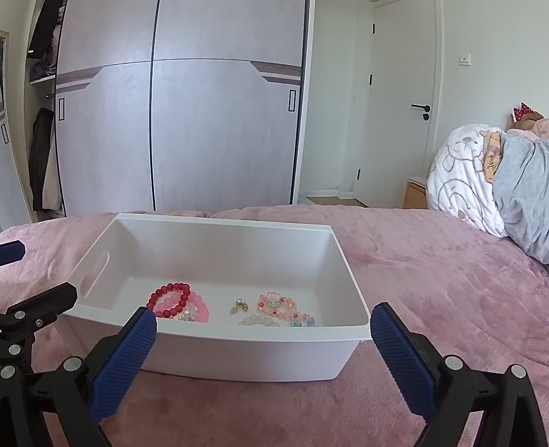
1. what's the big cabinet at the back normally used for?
storing clothes
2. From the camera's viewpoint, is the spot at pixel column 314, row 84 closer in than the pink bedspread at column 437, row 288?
No
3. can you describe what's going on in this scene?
a white open container with some beaded jewellery in it sits on a pink fuzzy surface, with black and blue gripper fingers on either side. behind it there's a large wardrobe, a white door and a pile of bedding off to the right.
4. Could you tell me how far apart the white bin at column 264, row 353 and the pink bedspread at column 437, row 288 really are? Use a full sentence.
The real-world distance between the white bin at column 264, row 353 and the pink bedspread at column 437, row 288 is approximately 388 millimeters.
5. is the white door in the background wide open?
no, it looks shut
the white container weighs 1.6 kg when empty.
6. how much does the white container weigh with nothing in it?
it weighs 1.6 kg when empty.
